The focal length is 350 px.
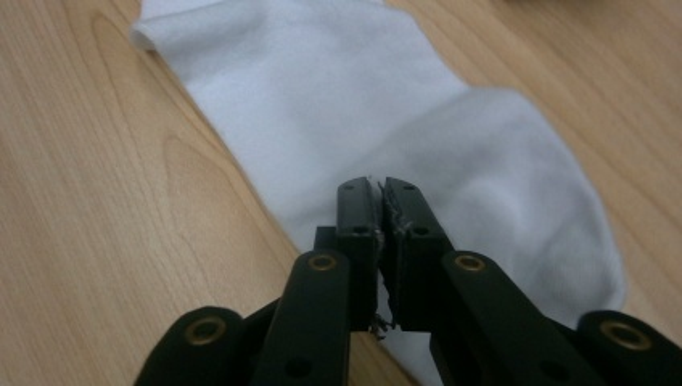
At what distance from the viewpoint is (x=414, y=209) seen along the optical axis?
0.280 ft

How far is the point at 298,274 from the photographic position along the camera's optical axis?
0.069m

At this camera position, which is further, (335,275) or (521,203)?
(521,203)

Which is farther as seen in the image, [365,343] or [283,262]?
[283,262]

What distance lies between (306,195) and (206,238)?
35 mm

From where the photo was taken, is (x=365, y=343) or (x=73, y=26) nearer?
(x=365, y=343)

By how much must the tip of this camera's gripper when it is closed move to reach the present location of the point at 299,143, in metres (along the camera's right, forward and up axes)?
(-0.023, 0.008, 0.023)

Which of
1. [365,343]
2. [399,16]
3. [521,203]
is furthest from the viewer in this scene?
[399,16]

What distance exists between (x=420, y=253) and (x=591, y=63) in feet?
0.376

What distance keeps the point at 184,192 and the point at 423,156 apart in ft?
0.258

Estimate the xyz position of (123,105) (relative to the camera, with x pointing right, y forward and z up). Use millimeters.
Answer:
(-77, 123, 31)

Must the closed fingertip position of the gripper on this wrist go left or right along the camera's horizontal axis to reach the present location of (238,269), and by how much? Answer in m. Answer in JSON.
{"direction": "left", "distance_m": 0.041}

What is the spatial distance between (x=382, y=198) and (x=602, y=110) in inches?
3.76

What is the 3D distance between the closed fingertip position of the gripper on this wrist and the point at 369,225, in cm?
3.3

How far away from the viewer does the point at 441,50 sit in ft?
0.432

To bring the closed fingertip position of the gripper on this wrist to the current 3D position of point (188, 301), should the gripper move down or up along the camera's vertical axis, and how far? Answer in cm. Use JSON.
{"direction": "down", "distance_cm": 2.7}

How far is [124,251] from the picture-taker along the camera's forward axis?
0.111 m

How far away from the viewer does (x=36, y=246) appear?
111 millimetres

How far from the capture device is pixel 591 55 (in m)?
0.133

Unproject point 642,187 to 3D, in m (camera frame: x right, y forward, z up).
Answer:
(0.105, 0.121, 0.002)

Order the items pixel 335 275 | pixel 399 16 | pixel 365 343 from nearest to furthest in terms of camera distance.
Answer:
pixel 335 275 → pixel 365 343 → pixel 399 16

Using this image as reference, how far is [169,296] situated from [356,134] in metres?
0.080

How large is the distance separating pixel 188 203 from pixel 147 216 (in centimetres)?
1.4

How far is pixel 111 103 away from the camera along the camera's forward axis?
12.3 centimetres

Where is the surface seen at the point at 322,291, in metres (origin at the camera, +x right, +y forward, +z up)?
(-0.003, 0.063, -0.018)

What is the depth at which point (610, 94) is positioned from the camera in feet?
0.424

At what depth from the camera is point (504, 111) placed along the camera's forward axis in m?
0.124
